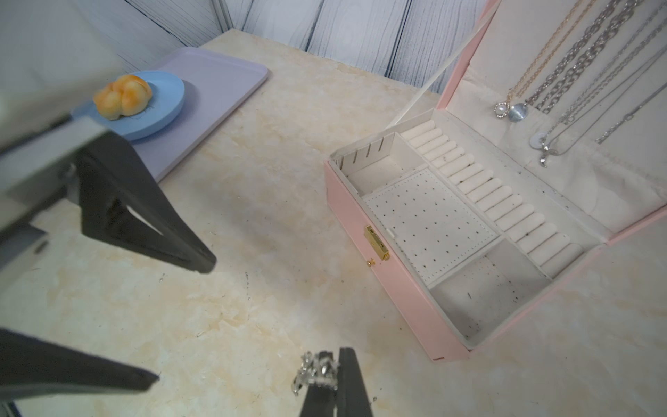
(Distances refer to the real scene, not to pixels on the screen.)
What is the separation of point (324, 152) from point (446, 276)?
0.263 meters

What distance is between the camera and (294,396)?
22.7cm

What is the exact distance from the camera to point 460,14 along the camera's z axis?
1.263ft

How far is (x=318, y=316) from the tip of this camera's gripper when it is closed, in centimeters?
17.5

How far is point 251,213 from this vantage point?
33.3 cm

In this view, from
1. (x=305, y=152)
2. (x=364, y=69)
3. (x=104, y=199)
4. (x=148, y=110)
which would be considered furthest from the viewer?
(x=364, y=69)

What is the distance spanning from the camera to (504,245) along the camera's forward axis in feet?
0.806

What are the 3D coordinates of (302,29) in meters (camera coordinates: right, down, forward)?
(-0.066, -0.420, 0.550)

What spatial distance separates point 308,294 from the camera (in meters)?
0.274

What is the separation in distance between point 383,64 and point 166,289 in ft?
1.766

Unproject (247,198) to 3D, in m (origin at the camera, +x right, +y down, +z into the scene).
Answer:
(-0.122, -0.030, 0.346)

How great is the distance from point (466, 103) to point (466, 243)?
0.168 metres

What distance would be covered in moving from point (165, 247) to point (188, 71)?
0.553m

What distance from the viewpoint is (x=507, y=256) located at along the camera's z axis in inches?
10.09

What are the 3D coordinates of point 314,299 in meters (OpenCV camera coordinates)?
(-0.018, 0.084, 0.271)

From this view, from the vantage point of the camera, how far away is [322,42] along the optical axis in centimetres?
54.1

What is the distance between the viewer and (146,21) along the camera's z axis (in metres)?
0.551

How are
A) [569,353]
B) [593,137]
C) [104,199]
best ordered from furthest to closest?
1. [569,353]
2. [593,137]
3. [104,199]

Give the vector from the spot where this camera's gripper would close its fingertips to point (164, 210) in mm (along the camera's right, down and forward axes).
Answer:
(-87, -56, 27)

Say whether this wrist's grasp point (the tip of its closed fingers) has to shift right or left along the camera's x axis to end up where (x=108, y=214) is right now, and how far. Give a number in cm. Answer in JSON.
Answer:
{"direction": "left", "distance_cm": 12.1}

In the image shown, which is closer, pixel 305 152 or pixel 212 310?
pixel 212 310

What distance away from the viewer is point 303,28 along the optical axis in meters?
0.545

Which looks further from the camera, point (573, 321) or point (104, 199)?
point (573, 321)

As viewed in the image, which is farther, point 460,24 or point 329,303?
point 460,24

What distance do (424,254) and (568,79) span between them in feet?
0.632

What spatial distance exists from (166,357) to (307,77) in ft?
1.673

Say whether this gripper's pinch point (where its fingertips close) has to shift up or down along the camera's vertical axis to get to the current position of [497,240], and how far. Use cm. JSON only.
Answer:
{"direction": "up", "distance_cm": 3.3}
